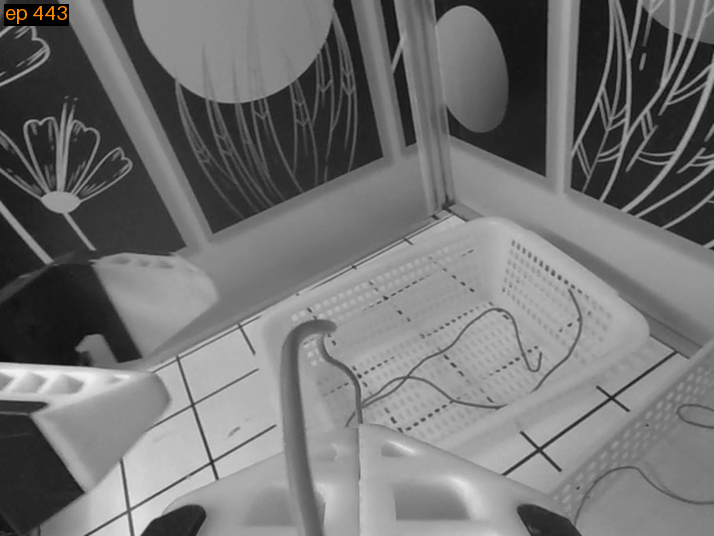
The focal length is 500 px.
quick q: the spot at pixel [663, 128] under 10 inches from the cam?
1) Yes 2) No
2)
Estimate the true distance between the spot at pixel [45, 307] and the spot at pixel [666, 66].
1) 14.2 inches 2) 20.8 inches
2)
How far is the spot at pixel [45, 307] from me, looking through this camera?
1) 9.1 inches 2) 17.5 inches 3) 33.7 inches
1)
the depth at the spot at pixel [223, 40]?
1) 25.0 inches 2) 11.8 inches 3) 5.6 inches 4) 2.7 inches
1)
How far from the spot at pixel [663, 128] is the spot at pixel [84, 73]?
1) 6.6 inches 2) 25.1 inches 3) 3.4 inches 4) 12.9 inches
2)
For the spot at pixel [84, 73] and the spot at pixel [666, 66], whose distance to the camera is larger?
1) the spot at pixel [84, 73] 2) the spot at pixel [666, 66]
1)
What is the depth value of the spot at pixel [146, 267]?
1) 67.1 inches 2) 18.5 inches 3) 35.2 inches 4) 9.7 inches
4)
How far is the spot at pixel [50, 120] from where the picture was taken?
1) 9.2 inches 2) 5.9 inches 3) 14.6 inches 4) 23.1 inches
4)
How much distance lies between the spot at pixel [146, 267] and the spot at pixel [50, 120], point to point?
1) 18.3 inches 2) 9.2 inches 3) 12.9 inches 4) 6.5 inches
1)
